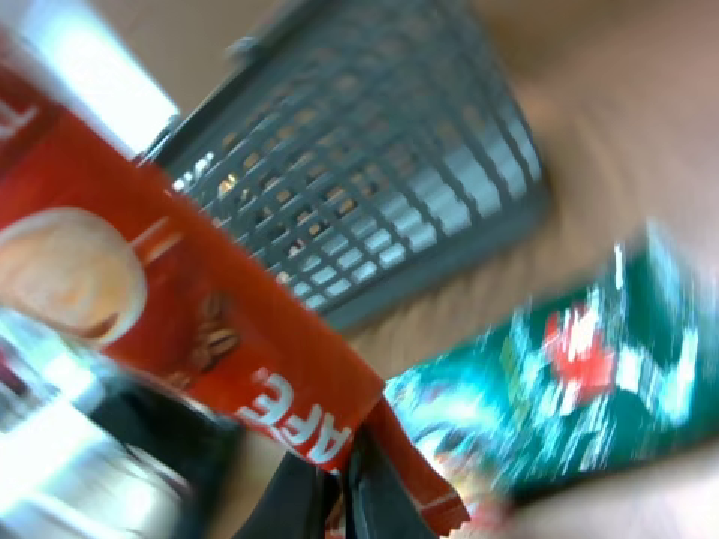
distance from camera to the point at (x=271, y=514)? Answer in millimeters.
Approximately 60 mm
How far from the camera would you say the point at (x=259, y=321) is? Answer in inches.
Approximately 2.5 in
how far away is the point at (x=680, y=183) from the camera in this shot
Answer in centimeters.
Approximately 36.8 cm
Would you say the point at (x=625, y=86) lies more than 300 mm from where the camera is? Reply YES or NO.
YES
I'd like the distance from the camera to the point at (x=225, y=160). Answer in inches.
Approximately 16.7 in
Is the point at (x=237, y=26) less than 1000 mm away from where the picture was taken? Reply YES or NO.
YES
